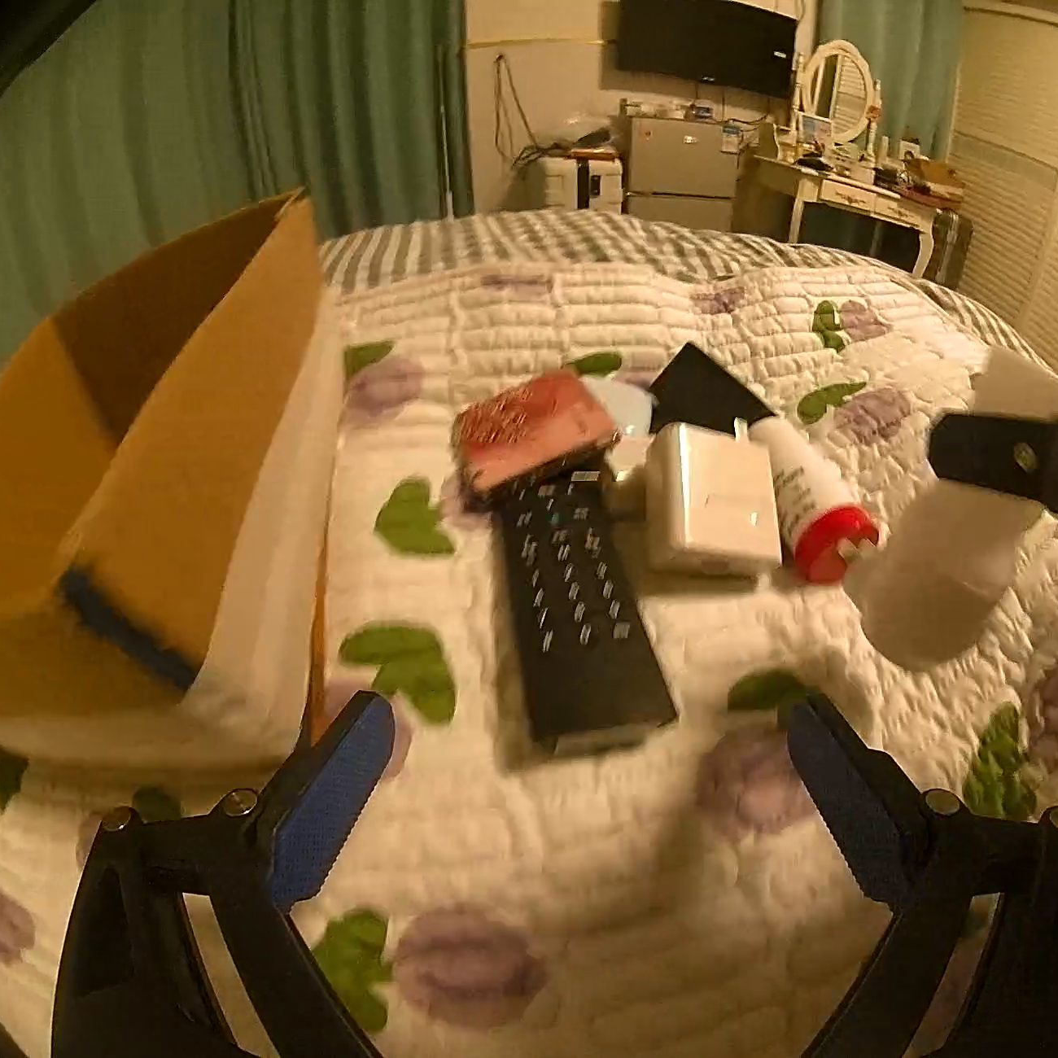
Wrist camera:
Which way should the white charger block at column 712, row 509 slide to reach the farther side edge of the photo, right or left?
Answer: left
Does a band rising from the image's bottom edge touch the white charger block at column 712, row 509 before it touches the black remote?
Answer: no
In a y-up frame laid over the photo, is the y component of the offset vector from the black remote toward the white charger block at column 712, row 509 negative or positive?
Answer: positive
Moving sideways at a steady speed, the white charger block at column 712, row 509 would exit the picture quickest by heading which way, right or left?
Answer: right
